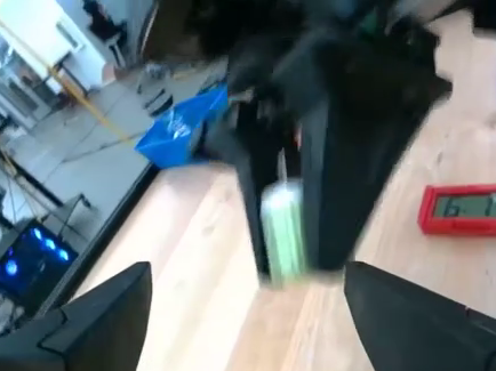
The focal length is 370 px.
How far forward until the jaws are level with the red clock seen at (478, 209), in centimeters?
Approximately 12.6 centimeters.
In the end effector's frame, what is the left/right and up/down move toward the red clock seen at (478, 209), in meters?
Move the gripper 0.161 meters to the right and 0.025 meters down.
